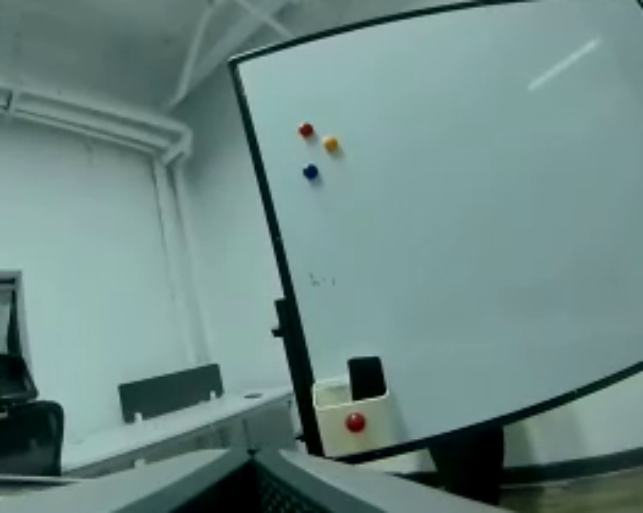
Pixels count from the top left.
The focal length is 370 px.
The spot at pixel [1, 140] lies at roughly 1.8 metres from the camera.
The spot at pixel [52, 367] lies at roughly 1.8 metres from the camera.
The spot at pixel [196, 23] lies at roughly 2.5 metres from the camera.
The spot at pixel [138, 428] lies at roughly 1.8 metres from the camera.
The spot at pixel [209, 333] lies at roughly 2.8 metres from the camera.
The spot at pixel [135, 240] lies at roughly 2.5 metres from the camera.
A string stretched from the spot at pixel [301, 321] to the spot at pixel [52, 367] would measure 1.9 metres.
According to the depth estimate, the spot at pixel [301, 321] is 0.7 metres from the camera.
